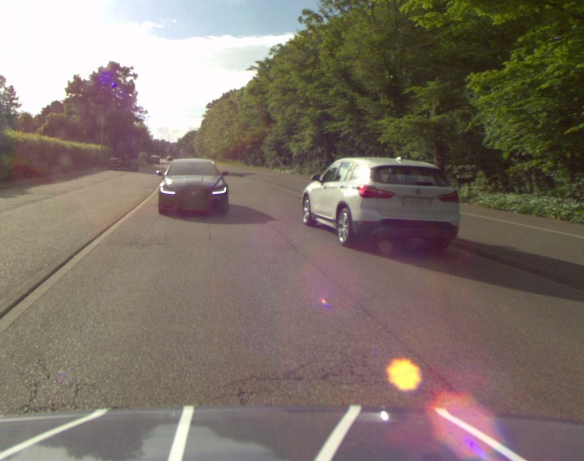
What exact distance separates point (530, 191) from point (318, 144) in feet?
82.0

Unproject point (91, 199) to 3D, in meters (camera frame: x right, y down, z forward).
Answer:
(-7.13, -1.03, 16.36)

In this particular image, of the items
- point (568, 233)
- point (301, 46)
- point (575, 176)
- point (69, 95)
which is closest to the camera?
point (568, 233)

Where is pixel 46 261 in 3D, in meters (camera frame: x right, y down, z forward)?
(-3.74, 0.50, 6.99)

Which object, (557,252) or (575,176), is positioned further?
(575,176)

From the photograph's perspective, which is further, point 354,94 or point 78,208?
point 354,94

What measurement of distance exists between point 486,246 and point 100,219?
8.65 meters

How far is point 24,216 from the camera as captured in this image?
446 inches

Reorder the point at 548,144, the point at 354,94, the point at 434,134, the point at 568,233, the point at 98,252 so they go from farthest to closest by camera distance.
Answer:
the point at 354,94, the point at 434,134, the point at 548,144, the point at 568,233, the point at 98,252

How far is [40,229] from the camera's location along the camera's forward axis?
9.73 meters

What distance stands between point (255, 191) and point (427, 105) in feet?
28.4

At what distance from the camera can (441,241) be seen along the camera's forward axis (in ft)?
23.5

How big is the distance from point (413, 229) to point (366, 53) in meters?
18.7

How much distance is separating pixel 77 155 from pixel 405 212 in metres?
33.6

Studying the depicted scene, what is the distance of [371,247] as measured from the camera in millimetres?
7844

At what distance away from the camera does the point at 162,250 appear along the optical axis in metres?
8.27

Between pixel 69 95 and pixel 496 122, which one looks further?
pixel 69 95

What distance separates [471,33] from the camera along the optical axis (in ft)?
76.1

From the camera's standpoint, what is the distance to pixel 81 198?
1649cm

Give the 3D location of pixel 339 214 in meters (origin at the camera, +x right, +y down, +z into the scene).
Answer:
(0.72, -0.32, 9.19)

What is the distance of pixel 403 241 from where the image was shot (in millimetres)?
7061

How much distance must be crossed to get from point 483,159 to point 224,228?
11.9 meters

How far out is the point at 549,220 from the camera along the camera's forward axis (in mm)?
13803
